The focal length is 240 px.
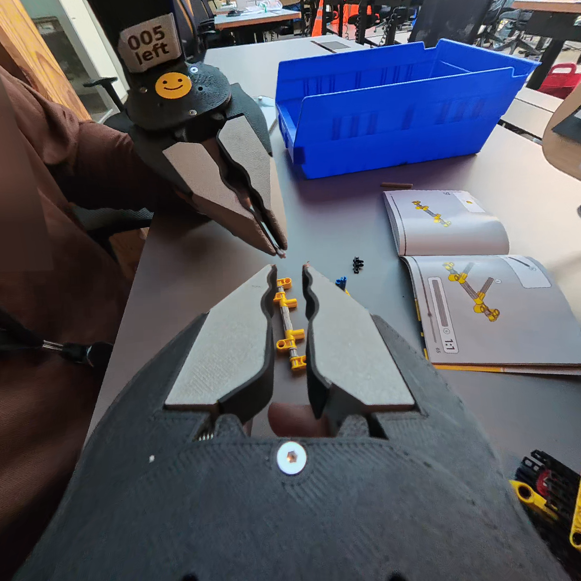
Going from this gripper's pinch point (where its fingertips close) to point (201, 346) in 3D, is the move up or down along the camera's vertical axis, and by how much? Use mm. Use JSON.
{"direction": "down", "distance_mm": 33}

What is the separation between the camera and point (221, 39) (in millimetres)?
2519

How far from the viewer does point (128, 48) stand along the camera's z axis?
154 millimetres

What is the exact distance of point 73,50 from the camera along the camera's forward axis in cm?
315.4

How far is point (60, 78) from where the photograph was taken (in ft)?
2.306

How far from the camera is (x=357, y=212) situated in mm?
302

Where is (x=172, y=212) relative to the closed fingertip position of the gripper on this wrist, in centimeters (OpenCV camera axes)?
(-16.2, -9.3, 18.2)

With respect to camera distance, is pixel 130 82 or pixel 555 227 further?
pixel 555 227

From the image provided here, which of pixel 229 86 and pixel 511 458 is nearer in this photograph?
pixel 511 458

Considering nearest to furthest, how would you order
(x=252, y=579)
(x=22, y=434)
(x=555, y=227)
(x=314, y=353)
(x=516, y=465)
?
(x=252, y=579) → (x=314, y=353) → (x=516, y=465) → (x=22, y=434) → (x=555, y=227)

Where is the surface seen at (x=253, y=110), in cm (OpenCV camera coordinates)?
(-2.7, -13.1, 17.7)

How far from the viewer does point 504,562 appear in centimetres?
3.8

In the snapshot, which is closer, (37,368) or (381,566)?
(381,566)

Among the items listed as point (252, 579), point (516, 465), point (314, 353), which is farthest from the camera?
point (516, 465)

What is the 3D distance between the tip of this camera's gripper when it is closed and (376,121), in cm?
27.1

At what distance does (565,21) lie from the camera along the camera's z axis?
1.375m

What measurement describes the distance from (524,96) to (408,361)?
0.743m

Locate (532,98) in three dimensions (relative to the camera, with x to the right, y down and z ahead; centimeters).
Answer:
(48.2, -38.2, 48.6)

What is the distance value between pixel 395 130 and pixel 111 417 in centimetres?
39.6

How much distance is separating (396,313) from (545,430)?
111mm

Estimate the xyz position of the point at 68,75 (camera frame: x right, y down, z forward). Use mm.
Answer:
(-3000, -2909, 3299)

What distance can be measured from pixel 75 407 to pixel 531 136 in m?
0.696

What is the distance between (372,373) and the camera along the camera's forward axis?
7.2cm

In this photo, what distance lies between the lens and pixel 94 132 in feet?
0.994

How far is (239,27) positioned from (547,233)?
126.44 inches

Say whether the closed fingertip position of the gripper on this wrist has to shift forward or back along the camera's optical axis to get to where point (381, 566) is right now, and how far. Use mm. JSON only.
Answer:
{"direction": "back", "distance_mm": 115}

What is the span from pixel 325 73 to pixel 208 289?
1.409 feet
